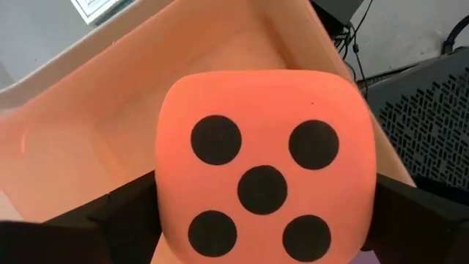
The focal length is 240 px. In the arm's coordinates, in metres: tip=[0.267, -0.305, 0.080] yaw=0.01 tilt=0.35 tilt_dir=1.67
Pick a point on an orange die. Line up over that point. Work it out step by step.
Orange die: at (264, 165)
Going straight down, the gripper lands at: (258, 173)
Offset right in the image ≈ 0.001 m
Offset up in the image ≈ 0.009 m
Image right, in the arm's axes = (cos(yaw), sin(yaw)) = (cos(0.01), sin(0.01)) = (1.000, 0.010)
Image up, in the arm's axes = (-sin(yaw), cos(yaw)) = (-0.010, 1.000)
Move = offset right × image right + offset up × image up = 0.001 × (1.000, 0.010) + 0.009 × (-0.010, 1.000) = (0.001, 0.009) m
New position = tip + move = (0.267, -0.305) + (0.001, 0.009) = (0.268, -0.296) m
Length of the move = √(0.001² + 0.009²) = 0.009 m
Lined up before moving (within 0.02 m)? 0.009 < 0.02, so yes
